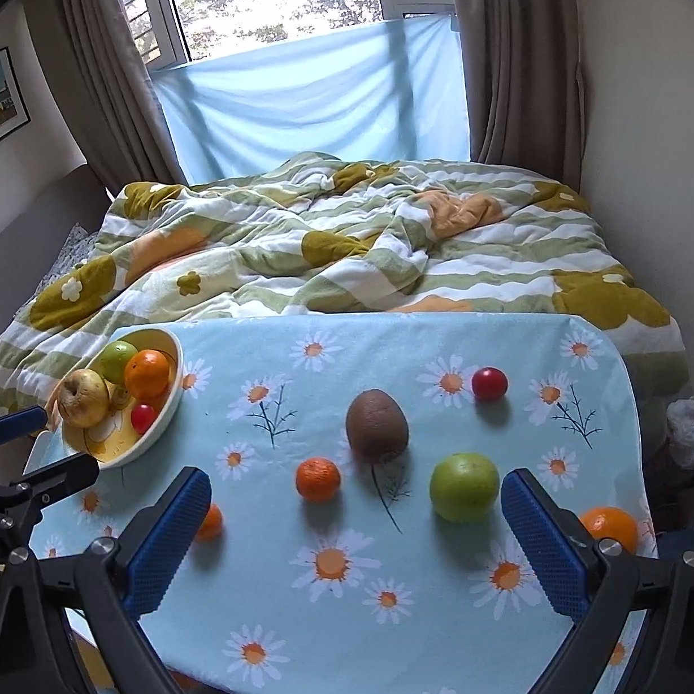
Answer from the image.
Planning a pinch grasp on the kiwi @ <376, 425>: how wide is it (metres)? Approx. 0.049 m.
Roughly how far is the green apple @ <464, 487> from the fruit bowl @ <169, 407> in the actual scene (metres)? Approx. 0.277 m.
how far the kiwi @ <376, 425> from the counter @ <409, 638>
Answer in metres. Approx. 0.169 m.
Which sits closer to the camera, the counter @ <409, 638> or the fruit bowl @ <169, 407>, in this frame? The counter.
